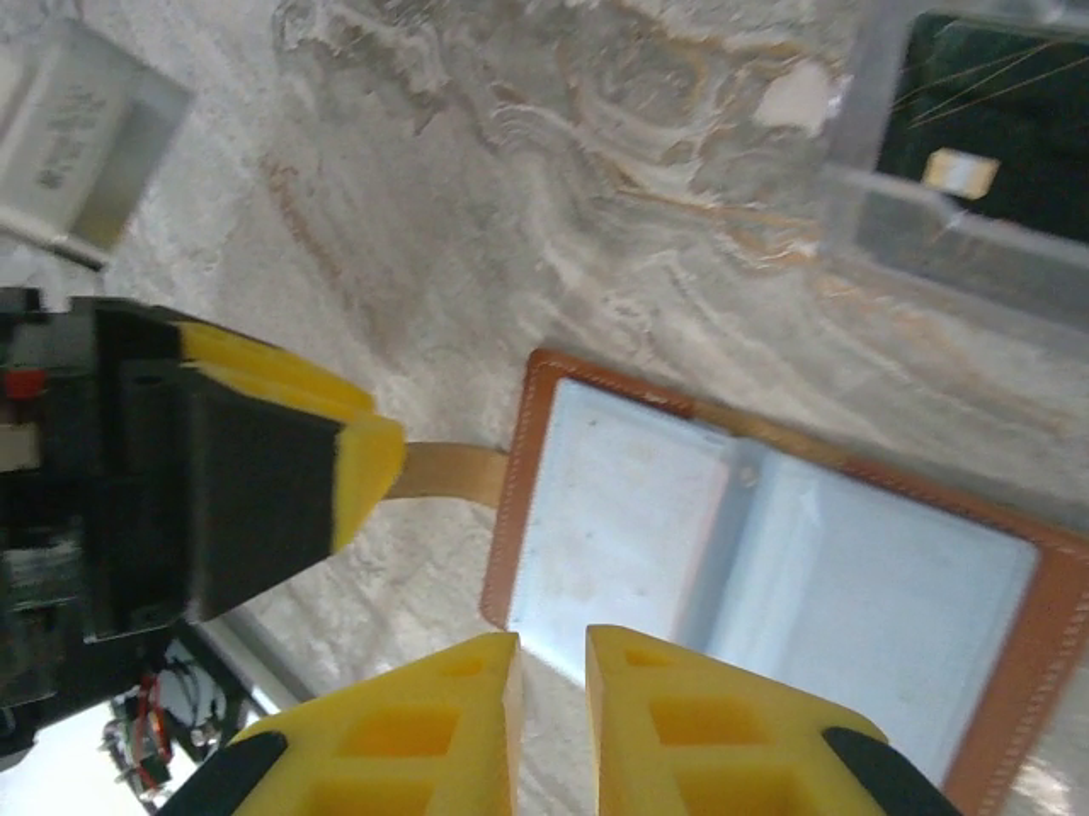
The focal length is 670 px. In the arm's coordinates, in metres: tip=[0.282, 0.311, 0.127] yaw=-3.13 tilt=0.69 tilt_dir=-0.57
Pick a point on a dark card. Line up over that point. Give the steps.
Dark card: pixel (996, 119)
Spot straight below the gripper: (765, 513)
Error right in the image ≈ 0.049 m
Error up in the image ≈ 0.083 m
Image right, in the arm's axes = (cos(yaw), sin(yaw)) = (cos(-3.13), sin(-3.13)) = (-1.000, -0.012)
Image up, in the arm's axes = (-sin(yaw), cos(yaw)) = (0.012, -1.000)
Move = error right × image right + error up × image up = 0.049 × (-1.000, -0.012) + 0.083 × (0.012, -1.000) = (-0.048, -0.084) m
New position = tip + move = (0.282, 0.311) + (-0.048, -0.084) = (0.234, 0.227) m
Length of the move = √((-0.048)² + (-0.084)²) = 0.097 m
Already lined up (within 0.02 m)? 0.097 ≥ 0.02, so no
